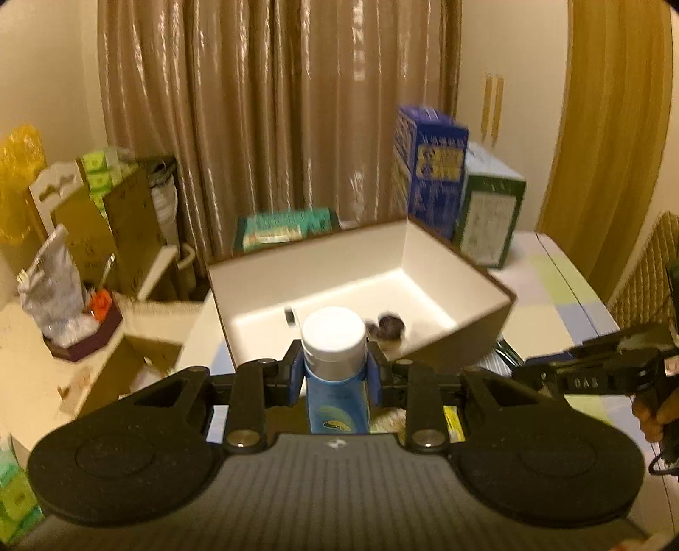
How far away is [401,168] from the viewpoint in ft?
1.934

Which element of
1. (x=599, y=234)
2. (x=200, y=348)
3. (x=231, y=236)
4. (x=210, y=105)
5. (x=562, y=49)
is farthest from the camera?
(x=231, y=236)

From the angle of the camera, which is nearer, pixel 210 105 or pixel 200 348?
pixel 200 348

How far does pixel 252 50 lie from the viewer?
3.686 ft

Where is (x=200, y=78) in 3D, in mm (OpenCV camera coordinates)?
(-631, -883, 1163)

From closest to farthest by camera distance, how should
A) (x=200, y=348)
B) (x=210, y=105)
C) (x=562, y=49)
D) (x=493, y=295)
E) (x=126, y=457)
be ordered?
1. (x=126, y=457)
2. (x=493, y=295)
3. (x=200, y=348)
4. (x=562, y=49)
5. (x=210, y=105)

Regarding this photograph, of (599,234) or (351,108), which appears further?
(351,108)

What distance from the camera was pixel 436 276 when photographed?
0.499m

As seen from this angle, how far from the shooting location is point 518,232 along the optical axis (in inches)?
28.91

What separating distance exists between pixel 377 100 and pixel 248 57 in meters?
0.620

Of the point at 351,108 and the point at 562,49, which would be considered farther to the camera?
the point at 351,108

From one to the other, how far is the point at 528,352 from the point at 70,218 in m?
1.259

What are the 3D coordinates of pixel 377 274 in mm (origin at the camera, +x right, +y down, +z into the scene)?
(70, 9, 566)

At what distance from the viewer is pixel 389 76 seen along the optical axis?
121.0 cm

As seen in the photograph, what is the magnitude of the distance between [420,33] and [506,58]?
20.29 inches

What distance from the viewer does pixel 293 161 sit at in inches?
55.86

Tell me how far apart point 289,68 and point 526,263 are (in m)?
1.222

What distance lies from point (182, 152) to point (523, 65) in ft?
4.811

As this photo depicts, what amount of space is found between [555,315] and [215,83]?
1.531 meters

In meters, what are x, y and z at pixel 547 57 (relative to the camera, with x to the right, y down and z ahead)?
(0.542, -0.551, 0.539)

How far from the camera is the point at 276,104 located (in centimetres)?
124.7

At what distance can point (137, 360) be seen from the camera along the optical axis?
63.7 cm

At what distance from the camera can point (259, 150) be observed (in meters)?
1.401
